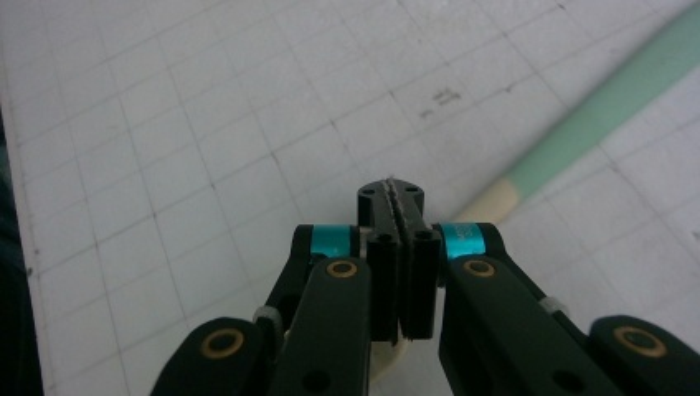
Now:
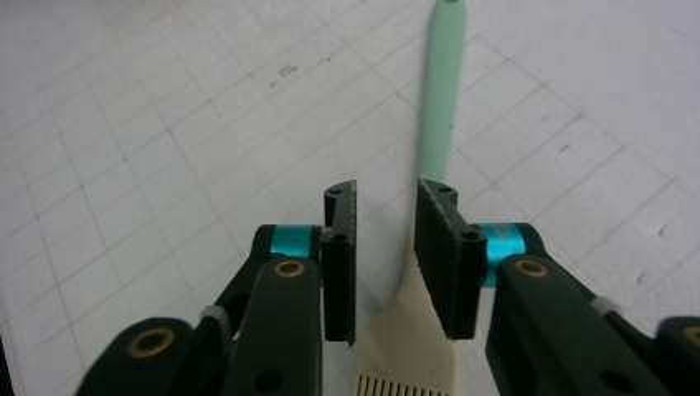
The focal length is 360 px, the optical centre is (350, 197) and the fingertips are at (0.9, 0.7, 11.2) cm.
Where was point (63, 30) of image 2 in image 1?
out of view
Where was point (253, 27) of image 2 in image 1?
[396, 19]
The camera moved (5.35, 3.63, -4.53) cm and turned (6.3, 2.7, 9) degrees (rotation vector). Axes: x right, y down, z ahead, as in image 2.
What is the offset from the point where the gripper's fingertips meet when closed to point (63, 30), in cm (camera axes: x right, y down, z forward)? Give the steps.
Same point in image 1: out of view, so can't triangulate
Depth by eye ~ 21.7 cm
Right of the camera ~ -17.5 cm
Down from the camera ~ -10.2 cm
Offset = (right, down, depth) - fingertips = (-17.5, -10.2, 21.7) - (0.9, 0.7, 11.2) = (-18.4, -10.9, 10.5) cm
Between the fingers? no
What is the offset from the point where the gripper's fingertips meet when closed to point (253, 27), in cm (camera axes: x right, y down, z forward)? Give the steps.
Same point in image 1: (396, 19)
Lens distortion: small
With the camera's turn undone = (396, 19) rotated by (-6.3, -2.7, -9) degrees = (353, 63)
Shift in x = 353 - 253 = 100 px
Pixels from centre = 353 - 350 = 3 px
Depth = (focal length * move right - pixels from centre * move ahead) / shift = (360 * 5.35 - 3 * (-4.53)) / 100 = (1926 - (-13.59)) / 100 = 1939.59 / 100 = 19.4 cm
Right of the camera ~ -5.3 cm
Down from the camera ~ -9.3 cm
Offset = (right, down, depth) - fingertips = (-5.3, -9.3, 19.4) - (0.9, 0.7, 11.2) = (-6.2, -10.0, 8.2) cm
Between the fingers? no
